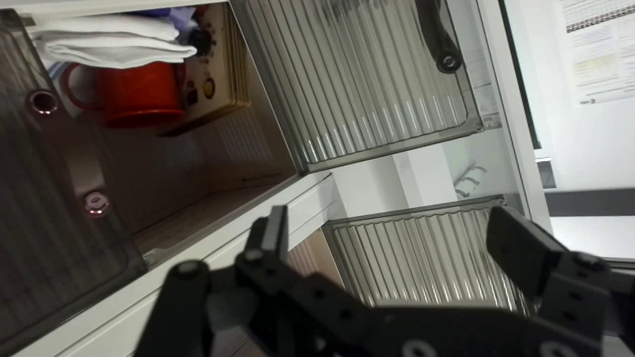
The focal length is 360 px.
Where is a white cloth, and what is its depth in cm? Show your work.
Location: (120, 51)
Edge pixels: (115, 33), (115, 68)
Size in pixels = 68 - 33 = 35 px
True size ≈ 3.0 cm
Distance = focal length × true size / size in pixels = 360 × 3.0 / 35 = 30.9 cm
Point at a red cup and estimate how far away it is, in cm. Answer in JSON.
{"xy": [137, 90], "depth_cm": 37.5}
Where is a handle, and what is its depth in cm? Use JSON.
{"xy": [85, 105], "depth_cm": 38.1}
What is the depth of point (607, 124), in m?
2.84
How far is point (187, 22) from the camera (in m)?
0.37
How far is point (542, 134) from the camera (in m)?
3.26
